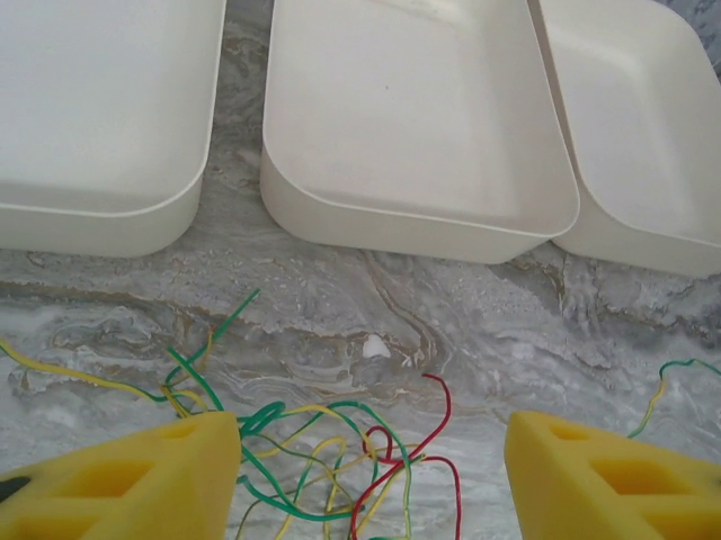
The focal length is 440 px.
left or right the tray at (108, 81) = left
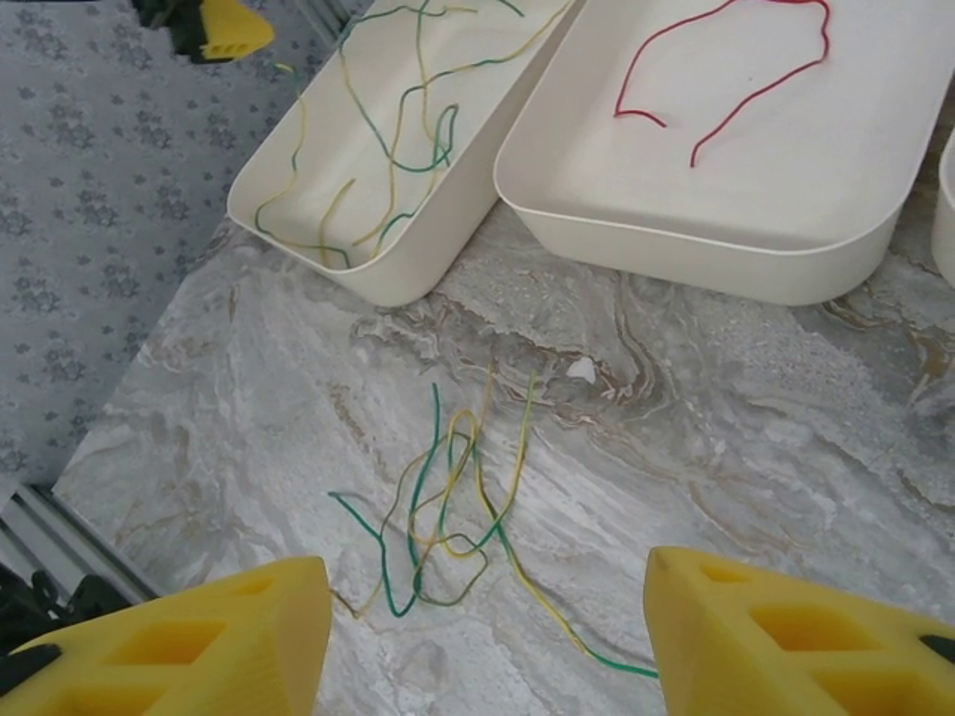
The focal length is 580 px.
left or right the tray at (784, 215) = right
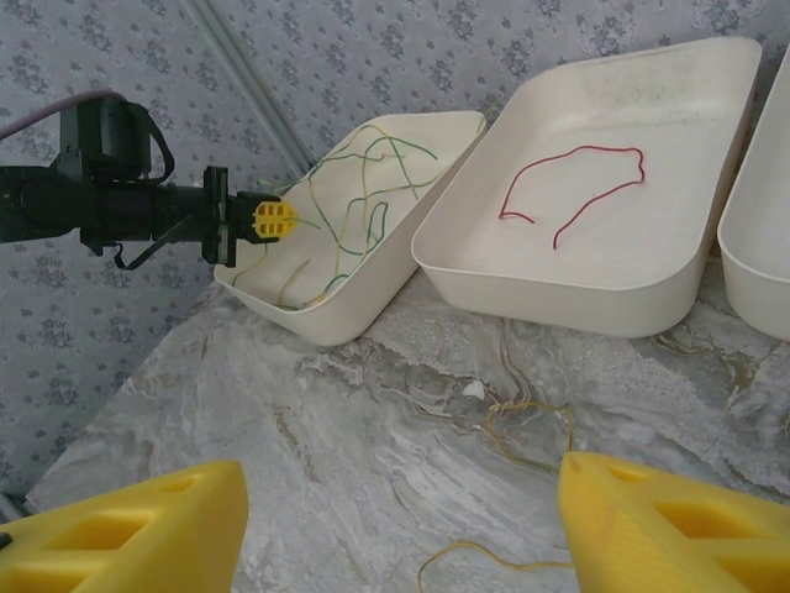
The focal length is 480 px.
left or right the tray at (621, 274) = right
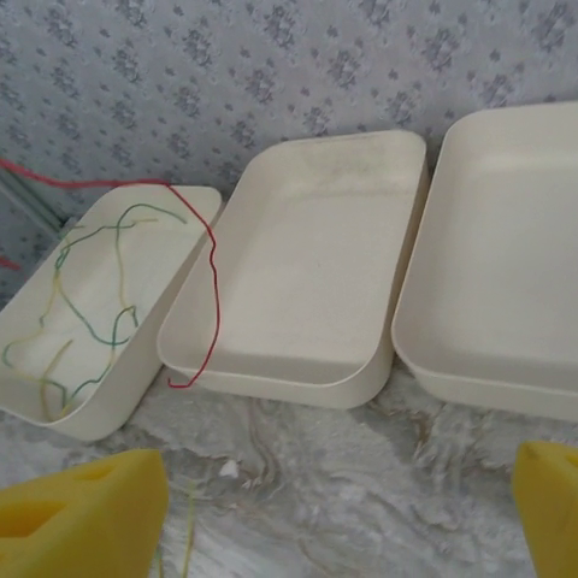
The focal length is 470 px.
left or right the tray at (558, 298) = right
